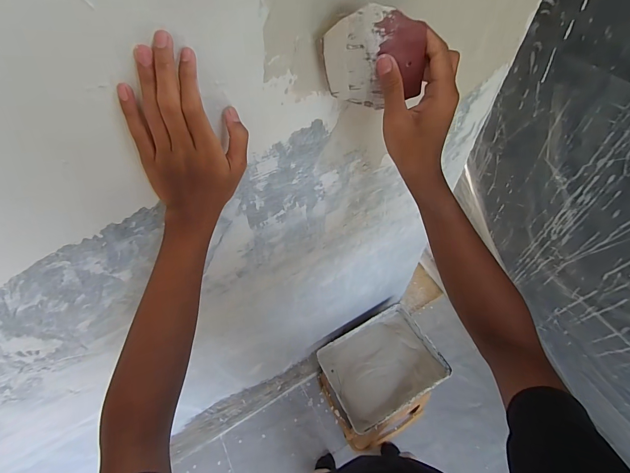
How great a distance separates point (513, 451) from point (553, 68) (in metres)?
0.604

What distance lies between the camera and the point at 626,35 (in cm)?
44.1

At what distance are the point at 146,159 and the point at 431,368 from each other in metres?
1.035

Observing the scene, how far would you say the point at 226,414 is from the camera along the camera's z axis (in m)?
1.151

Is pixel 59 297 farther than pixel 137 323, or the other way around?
pixel 59 297

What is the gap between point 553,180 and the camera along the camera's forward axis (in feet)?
2.210

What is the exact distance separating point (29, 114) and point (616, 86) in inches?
29.22

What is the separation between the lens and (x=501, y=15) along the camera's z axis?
41.2cm

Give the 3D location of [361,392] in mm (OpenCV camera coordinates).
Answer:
(146, 494, 989)

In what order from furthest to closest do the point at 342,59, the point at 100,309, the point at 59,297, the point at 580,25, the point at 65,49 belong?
the point at 580,25 > the point at 100,309 > the point at 59,297 > the point at 342,59 > the point at 65,49

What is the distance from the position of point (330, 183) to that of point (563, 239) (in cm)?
62.4

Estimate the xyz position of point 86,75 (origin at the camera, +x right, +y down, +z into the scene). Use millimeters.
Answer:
(-175, -123, 240)

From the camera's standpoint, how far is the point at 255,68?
305mm

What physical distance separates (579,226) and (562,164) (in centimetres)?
15.3

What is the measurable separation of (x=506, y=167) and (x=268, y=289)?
635 mm

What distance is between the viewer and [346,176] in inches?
19.42

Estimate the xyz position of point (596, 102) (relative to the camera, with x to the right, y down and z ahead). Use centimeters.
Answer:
(46.9, -22.4, 52.3)

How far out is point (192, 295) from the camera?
36.4 cm

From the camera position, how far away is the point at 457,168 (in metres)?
0.655

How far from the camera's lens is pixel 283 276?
616mm

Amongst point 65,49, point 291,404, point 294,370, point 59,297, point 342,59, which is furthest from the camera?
point 291,404

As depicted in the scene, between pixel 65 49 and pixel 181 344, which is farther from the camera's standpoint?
pixel 181 344
